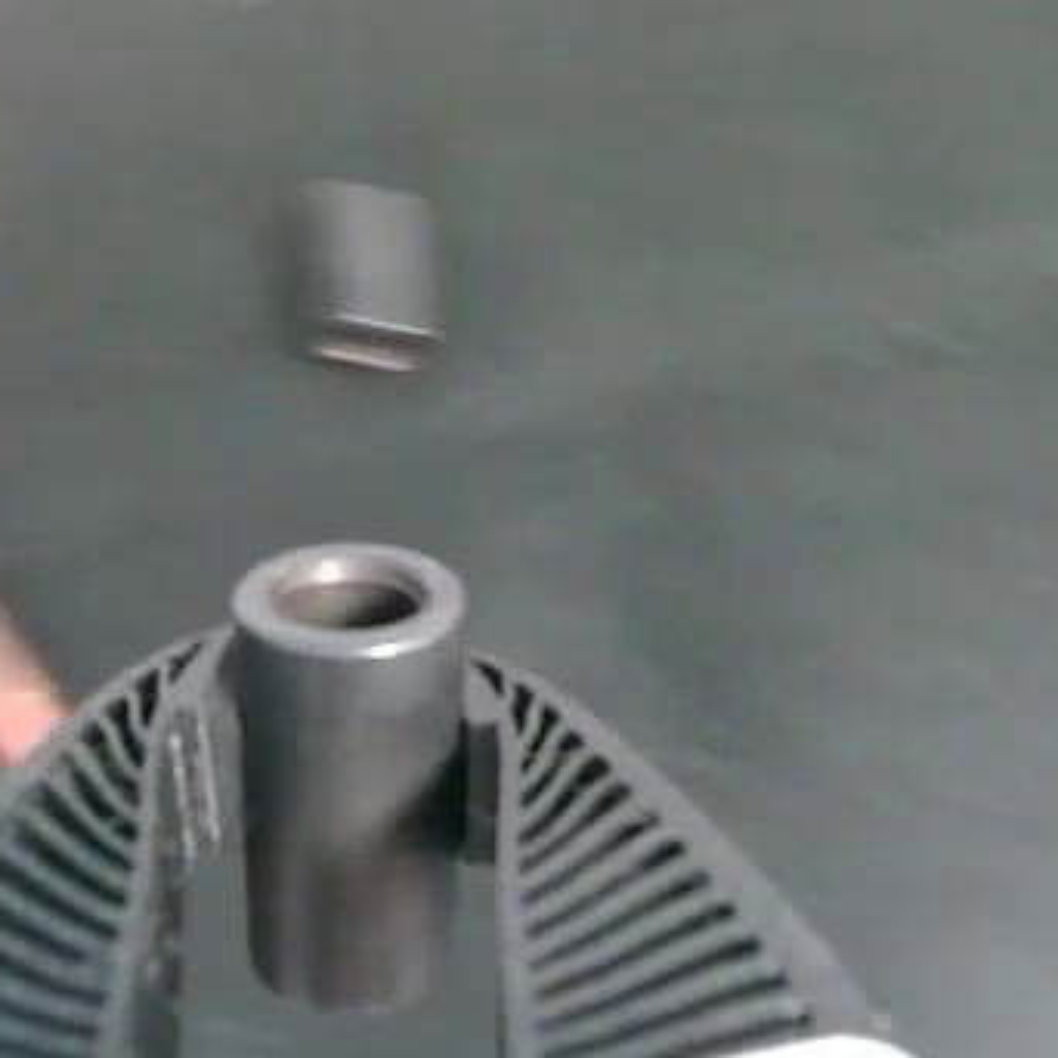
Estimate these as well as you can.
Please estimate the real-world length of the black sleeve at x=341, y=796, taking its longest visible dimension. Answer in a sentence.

Judging from the image, the black sleeve at x=341, y=796 is about 42 millimetres long.

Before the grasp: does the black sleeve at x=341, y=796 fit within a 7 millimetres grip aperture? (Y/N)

N

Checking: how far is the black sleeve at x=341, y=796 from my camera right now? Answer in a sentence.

The range from the camera to the black sleeve at x=341, y=796 is 119 millimetres.

